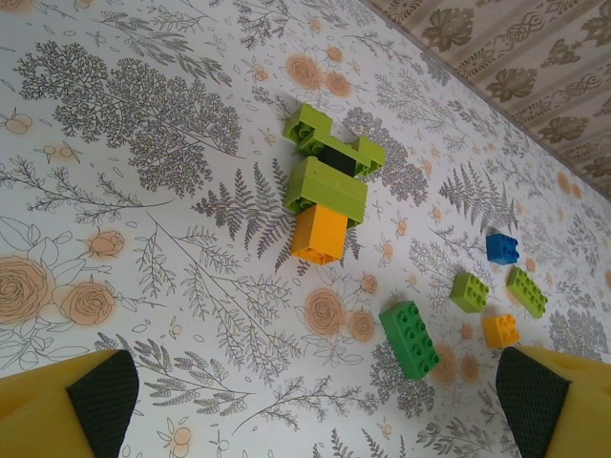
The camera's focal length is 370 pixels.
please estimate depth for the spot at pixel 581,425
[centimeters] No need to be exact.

approximately 7 cm

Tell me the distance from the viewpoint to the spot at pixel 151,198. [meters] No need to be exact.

approximately 0.27 m

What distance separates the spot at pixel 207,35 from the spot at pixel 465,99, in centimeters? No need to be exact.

approximately 37 cm

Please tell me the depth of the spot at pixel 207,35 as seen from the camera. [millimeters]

approximately 328 mm

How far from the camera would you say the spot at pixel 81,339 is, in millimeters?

approximately 225 mm

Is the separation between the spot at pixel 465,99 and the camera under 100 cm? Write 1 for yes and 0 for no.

1

